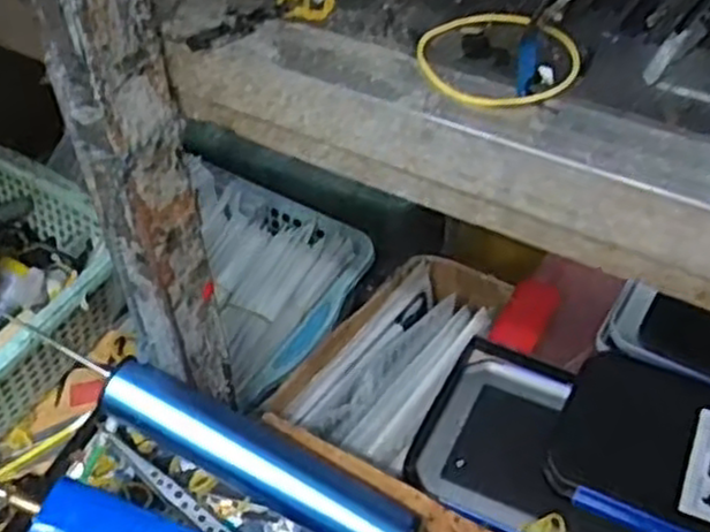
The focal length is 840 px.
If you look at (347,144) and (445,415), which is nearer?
(347,144)

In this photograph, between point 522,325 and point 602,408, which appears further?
point 522,325

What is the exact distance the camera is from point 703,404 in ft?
1.463

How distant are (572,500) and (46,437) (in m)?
0.273

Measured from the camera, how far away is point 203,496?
1.372 feet

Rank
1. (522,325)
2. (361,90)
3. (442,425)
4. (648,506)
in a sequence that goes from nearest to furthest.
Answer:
(361,90), (648,506), (442,425), (522,325)

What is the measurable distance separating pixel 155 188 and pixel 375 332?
0.298 meters

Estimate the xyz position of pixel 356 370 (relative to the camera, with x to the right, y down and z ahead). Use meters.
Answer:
(0.001, 0.071, 0.574)

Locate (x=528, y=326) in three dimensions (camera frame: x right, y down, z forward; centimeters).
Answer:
(10.4, 3.6, 51.0)

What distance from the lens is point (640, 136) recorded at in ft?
0.807

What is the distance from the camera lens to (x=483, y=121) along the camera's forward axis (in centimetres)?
25.0

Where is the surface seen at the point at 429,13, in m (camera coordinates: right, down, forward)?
(0.026, -0.088, 0.291)

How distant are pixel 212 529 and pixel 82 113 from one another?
21.0cm

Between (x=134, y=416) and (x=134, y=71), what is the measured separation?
16.9cm

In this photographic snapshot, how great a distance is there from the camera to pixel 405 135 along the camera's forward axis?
26.5 cm

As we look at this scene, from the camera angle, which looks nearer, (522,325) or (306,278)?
(522,325)

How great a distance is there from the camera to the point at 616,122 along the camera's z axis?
9.84 inches

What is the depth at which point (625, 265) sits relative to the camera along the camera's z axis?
0.844 feet

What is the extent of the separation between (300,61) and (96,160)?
9.0 cm

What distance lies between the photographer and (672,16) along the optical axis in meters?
0.260

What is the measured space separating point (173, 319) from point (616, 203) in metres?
0.205

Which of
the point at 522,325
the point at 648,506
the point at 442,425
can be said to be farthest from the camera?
the point at 522,325

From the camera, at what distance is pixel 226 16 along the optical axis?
293 mm
